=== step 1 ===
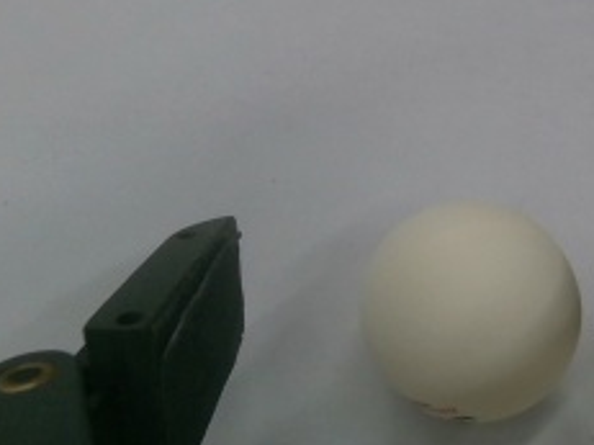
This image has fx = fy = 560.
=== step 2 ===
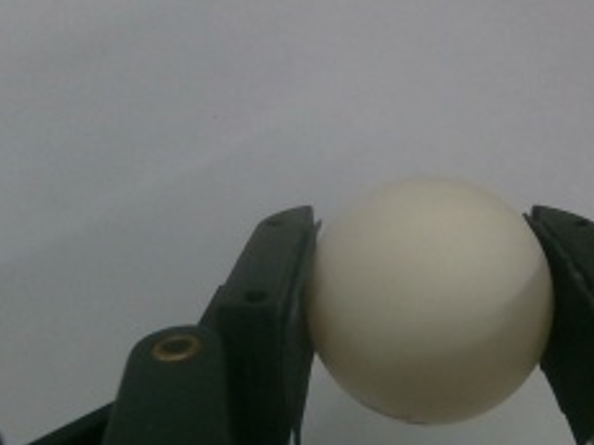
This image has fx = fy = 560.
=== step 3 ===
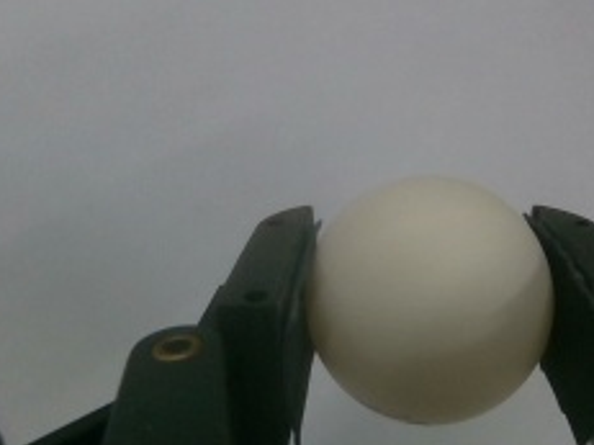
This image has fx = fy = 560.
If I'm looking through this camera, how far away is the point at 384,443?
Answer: As far as I can tell, the point at 384,443 is 185 millimetres from the camera.
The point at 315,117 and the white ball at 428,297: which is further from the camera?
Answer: Of the point at 315,117 and the white ball at 428,297, the one farther from the camera is the point at 315,117.
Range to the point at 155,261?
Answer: Looking through the camera, the point at 155,261 is about 200 millimetres away.
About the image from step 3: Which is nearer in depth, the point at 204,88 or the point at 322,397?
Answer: The nearer to the camera, of the point at 204,88 and the point at 322,397, is the point at 322,397.
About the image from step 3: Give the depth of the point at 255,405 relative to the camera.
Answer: The point at 255,405 has a depth from the camera of 79 millimetres.
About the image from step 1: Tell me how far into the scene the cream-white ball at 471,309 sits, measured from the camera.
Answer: The distance between the lens and the cream-white ball at 471,309 is 84 millimetres.
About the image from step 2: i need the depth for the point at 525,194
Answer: The estimated depth of the point at 525,194 from the camera is 200 millimetres.
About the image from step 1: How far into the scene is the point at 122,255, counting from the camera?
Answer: The point at 122,255 has a depth from the camera of 131 millimetres.
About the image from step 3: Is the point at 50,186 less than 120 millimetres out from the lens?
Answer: no
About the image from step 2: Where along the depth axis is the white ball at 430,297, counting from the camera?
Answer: Along the camera's viewing axis, the white ball at 430,297 is 69 millimetres out.
